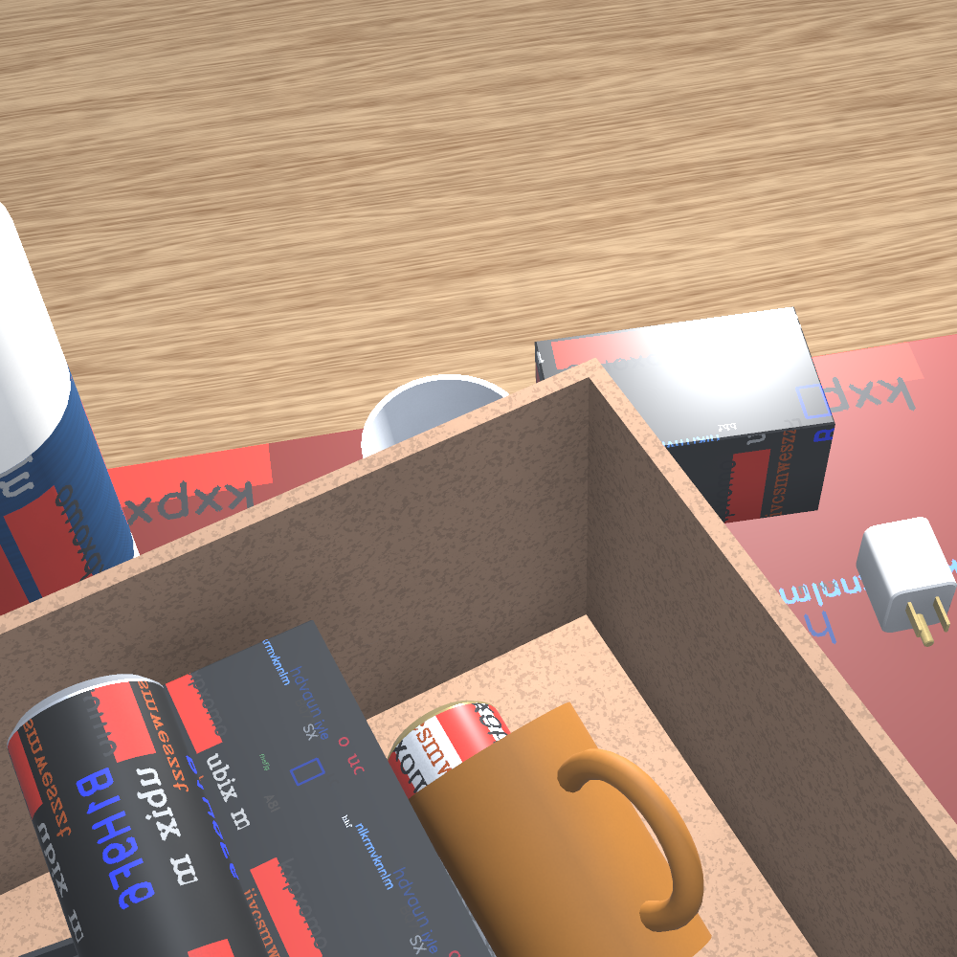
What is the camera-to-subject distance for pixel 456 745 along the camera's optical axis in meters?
0.644

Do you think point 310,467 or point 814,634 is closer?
point 814,634

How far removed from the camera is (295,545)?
1.952ft

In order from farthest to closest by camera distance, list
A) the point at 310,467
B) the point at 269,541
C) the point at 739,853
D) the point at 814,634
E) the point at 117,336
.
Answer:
the point at 117,336
the point at 310,467
the point at 814,634
the point at 739,853
the point at 269,541

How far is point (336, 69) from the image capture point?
6.813 ft

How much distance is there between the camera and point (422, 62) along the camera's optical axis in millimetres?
2076

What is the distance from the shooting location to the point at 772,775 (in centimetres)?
60.1

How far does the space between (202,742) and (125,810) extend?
0.246 feet

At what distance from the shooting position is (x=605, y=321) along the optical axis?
1.791 meters

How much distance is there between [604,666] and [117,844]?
291 millimetres

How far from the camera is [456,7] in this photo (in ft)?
7.030

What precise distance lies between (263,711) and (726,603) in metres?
0.168

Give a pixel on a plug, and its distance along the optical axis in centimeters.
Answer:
(906, 577), 70.7 centimeters

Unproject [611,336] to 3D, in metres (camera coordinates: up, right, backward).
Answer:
(0.067, 0.062, -0.757)

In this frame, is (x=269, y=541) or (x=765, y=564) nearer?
(x=269, y=541)

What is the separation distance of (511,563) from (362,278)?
1.211 metres

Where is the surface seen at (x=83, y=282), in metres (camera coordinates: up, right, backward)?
(0.226, -0.457, -1.865)

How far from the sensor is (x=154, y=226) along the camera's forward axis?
191.7 centimetres
